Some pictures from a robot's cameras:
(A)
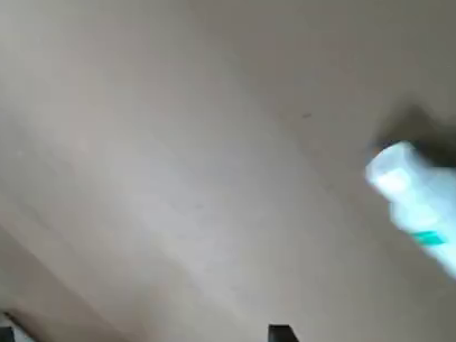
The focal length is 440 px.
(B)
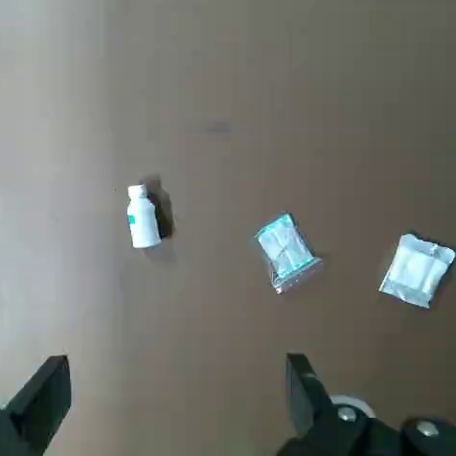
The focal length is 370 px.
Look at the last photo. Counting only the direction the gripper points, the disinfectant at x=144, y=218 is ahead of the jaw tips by 0.437 meters.
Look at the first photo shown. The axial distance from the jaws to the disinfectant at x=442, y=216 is 0.106 meters.
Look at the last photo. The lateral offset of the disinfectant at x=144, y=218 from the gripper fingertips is 0.084 meters left.
